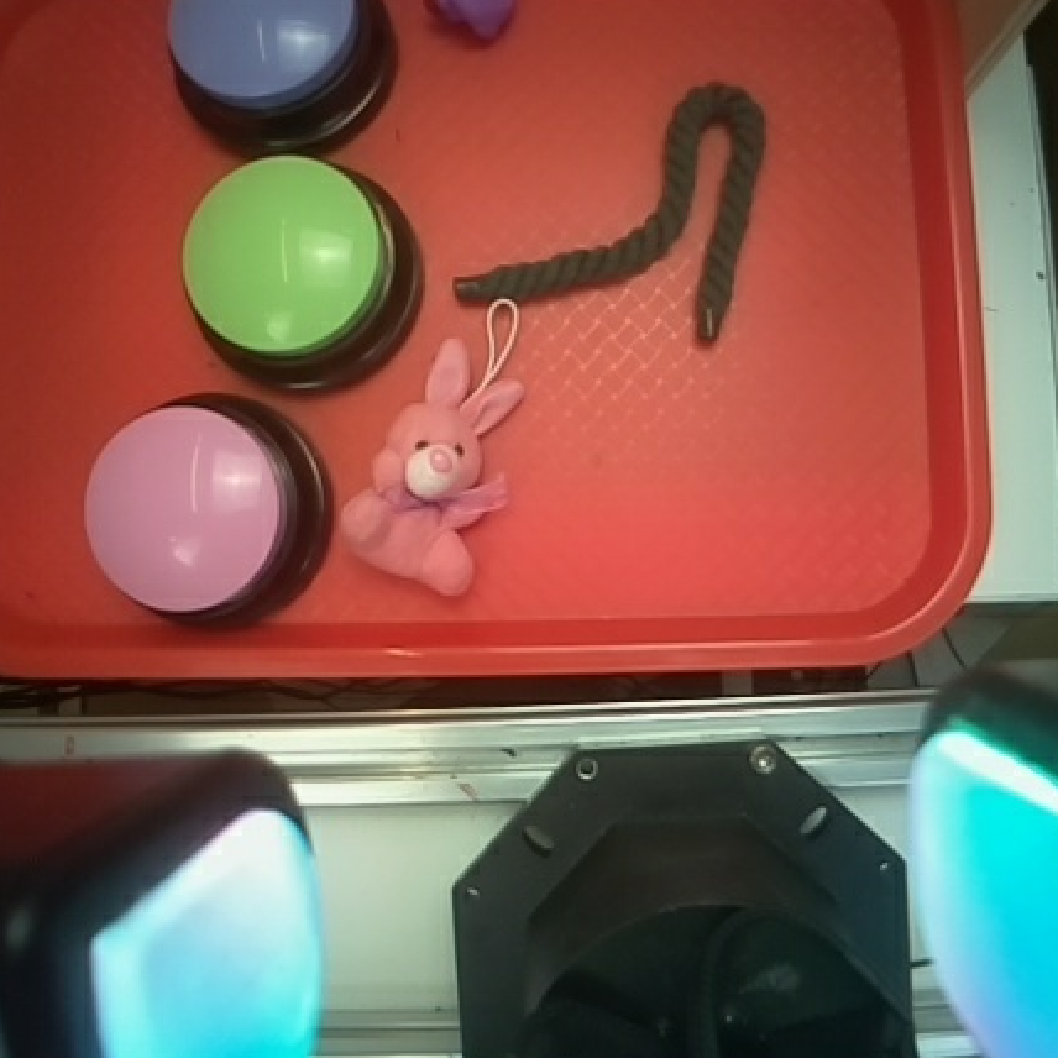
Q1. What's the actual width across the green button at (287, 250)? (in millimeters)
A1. 70 millimeters

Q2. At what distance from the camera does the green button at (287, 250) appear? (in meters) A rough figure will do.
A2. 0.28 meters

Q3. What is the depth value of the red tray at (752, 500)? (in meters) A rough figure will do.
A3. 0.31 meters

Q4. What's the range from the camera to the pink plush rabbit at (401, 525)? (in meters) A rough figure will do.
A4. 0.28 meters

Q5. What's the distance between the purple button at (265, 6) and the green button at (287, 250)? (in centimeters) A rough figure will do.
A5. 10 centimeters

